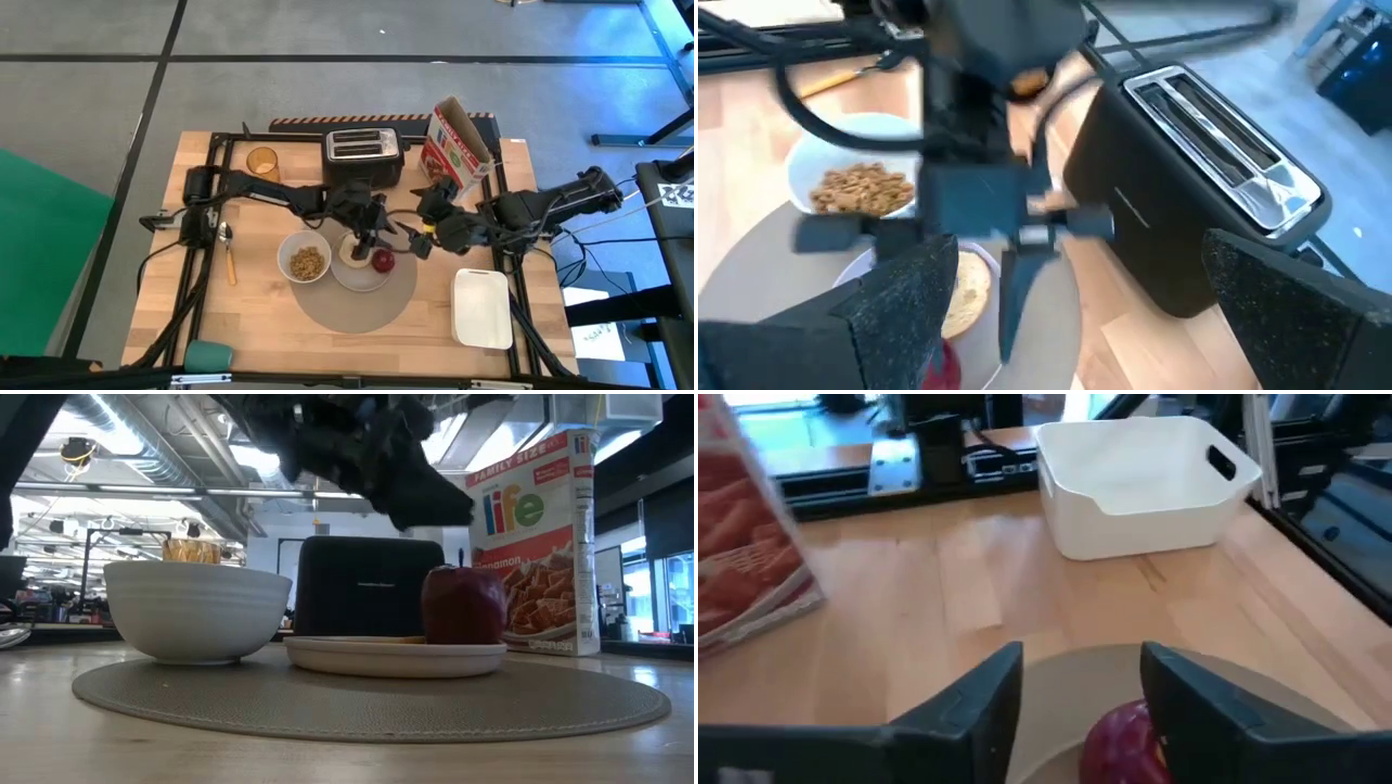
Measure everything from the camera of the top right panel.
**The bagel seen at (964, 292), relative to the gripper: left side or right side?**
From what I can see, left.

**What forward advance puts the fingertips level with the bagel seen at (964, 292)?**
Around 0.217 m to go.

